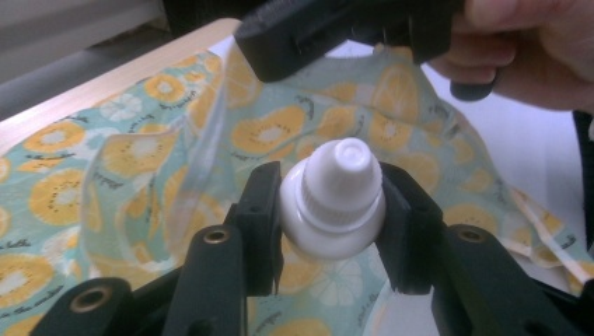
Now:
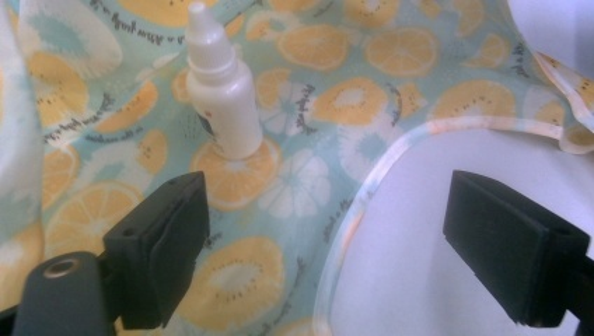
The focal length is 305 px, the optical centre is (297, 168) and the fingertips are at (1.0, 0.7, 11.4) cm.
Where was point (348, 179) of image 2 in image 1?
[374, 279]
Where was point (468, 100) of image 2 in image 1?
[462, 219]
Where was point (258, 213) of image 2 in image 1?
[310, 299]
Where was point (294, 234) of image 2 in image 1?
[338, 318]
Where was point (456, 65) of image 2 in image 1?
[453, 187]
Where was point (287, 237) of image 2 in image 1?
[334, 321]
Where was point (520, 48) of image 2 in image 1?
[500, 180]
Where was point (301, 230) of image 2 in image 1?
[343, 316]
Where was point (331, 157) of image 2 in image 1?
[363, 261]
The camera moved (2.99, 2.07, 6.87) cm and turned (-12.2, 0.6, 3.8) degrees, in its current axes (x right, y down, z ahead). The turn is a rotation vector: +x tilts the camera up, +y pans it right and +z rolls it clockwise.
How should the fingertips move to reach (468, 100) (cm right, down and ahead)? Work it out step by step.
Same point in image 1: (462, 219)
Lens distortion: small
Without the rotation = (462, 219) rotated by (12.2, -0.6, -3.8) degrees = (457, 143)
Parallax in y = 143 - 100 = 43 px
Pixels from centre = 143 - 168 = -25 px
Depth = (focal length * move down - pixels from centre * move ahead) / parallax = (305 * 2.07 - (-25) * 6.87) / 43 = (631.35 - (-171.75)) / 43 = 803.1 / 43 = 18.7 cm
Right of the camera = (x - centre x) * depth / focal length = (468 - 297) * 18.7 / 305 = 10.5 cm
Down from the camera = (y - centre y) * depth / focal length = (100 - 168) * 18.7 / 305 = -4.2 cm
From the fingertips = (right, down, depth) - fingertips = (10.5, -4.2, 18.7) - (1.0, 0.7, 11.4) = (9.5, -4.9, 7.3) cm
Between the fingers? no
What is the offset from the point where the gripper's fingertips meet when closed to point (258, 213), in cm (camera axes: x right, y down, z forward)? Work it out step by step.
Same point in image 1: (310, 299)
Lens distortion: small
Without the rotation = (310, 299) rotated by (12.2, -0.6, -3.8) degrees = (312, 227)
Parallax in x = 312 - 258 = 54 px
Pixels from centre = 312 - 297 = 15 px
Depth = (focal length * move right - pixels from centre * move ahead) / parallax = (305 * 2.99 - 15 * 6.87) / 54 = (911.95 - 103.05) / 54 = 808.9 / 54 = 15.0 cm
Right of the camera = (x - centre x) * depth / focal length = (258 - 297) * 15.0 / 305 = -1.9 cm
Down from the camera = (y - centre y) * depth / focal length = (213 - 168) * 15.0 / 305 = 2.2 cm
From the fingertips = (right, down, depth) - fingertips = (-1.9, 2.2, 15.0) - (1.0, 0.7, 11.4) = (-2.9, 1.5, 3.6) cm
Between the fingers? no
